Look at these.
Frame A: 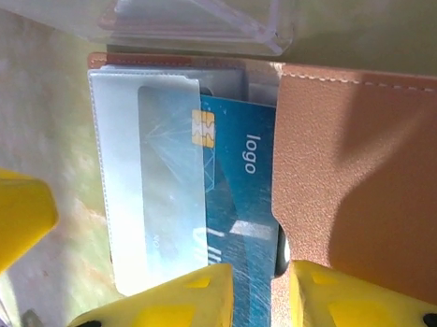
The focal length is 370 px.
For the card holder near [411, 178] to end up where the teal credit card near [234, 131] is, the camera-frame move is 3.8 cm to the left, 1.0 cm up and 2.8 cm forward.
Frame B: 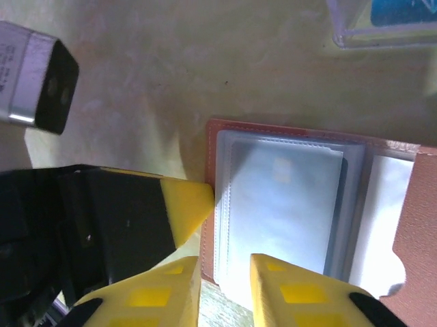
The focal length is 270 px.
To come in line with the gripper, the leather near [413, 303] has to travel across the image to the left.
